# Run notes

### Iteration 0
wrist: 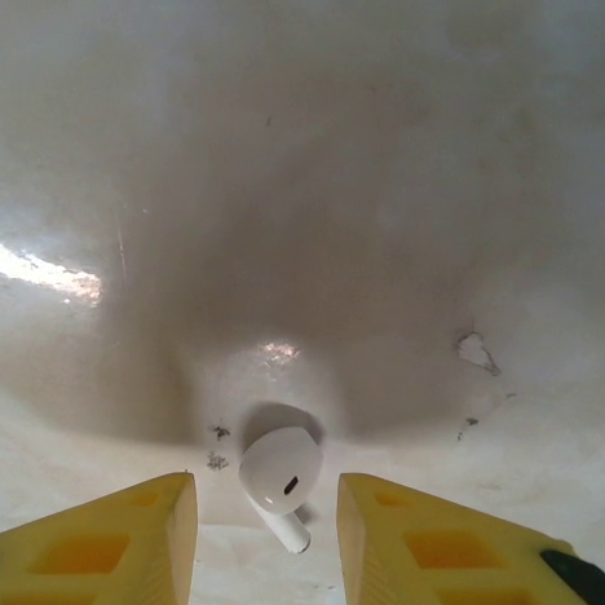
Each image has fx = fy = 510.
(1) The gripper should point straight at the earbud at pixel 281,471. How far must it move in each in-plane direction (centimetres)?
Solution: Needs 0.2 centimetres to the right and 0.4 centimetres up to point at the earbud at pixel 281,471.

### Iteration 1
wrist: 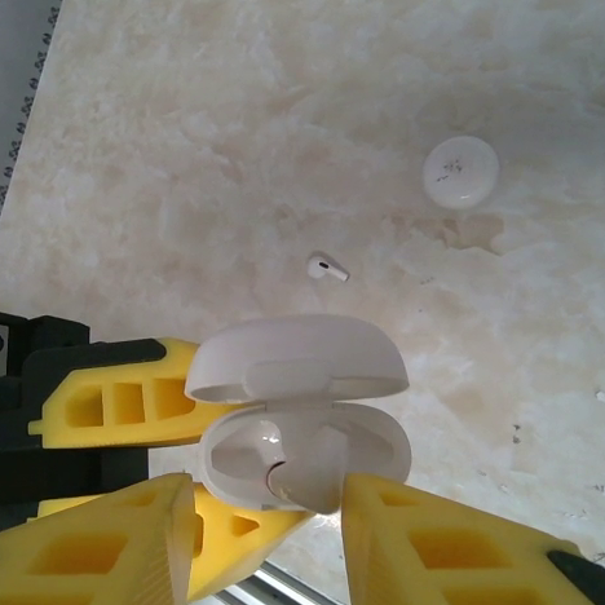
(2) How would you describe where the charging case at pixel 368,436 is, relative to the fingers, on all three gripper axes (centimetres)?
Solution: 2.1 centimetres to the right, 0.2 centimetres up and 1.4 centimetres forward to reach the charging case at pixel 368,436.
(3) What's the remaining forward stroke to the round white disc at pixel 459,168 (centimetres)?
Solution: About 27.1 centimetres.
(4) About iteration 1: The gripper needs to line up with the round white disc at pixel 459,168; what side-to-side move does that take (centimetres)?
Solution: Roughly 12.9 centimetres to the right for the round white disc at pixel 459,168.

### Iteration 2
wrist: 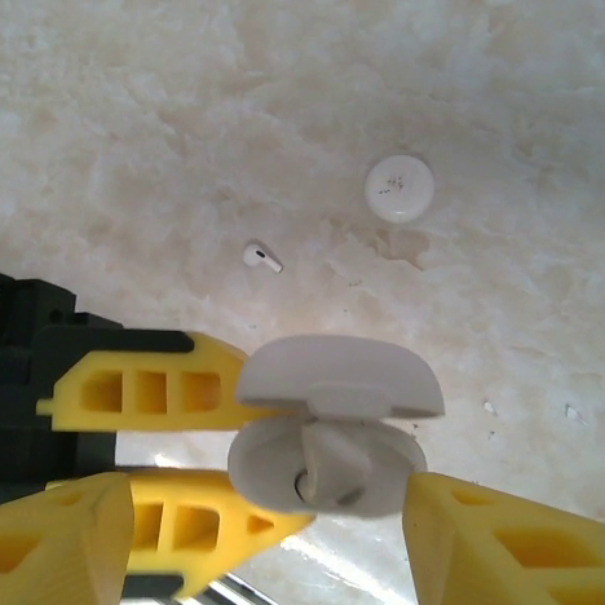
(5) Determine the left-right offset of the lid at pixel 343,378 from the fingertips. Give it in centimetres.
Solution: About 1.5 centimetres to the right.
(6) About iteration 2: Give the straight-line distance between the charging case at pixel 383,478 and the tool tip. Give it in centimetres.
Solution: It's 3.1 centimetres.

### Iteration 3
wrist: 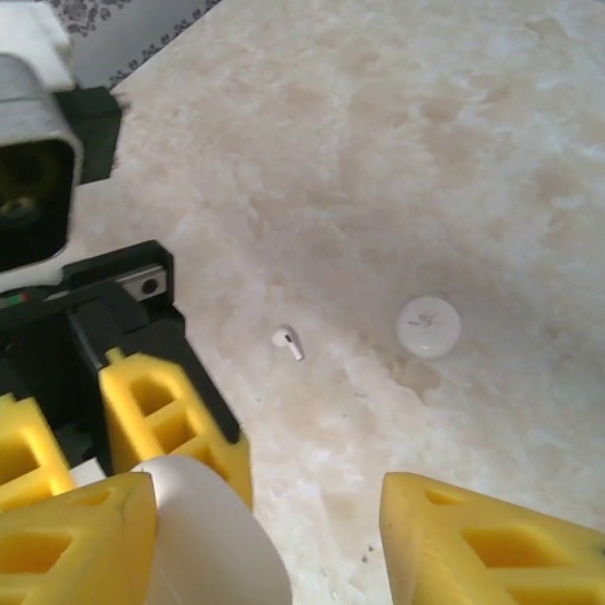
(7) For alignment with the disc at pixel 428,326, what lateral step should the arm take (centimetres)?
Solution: Close to 12.7 centimetres to the right.
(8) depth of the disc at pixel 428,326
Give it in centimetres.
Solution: I'd estimate 39.3 centimetres.
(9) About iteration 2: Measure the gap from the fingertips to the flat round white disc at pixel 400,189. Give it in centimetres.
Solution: Roughly 30.8 centimetres.
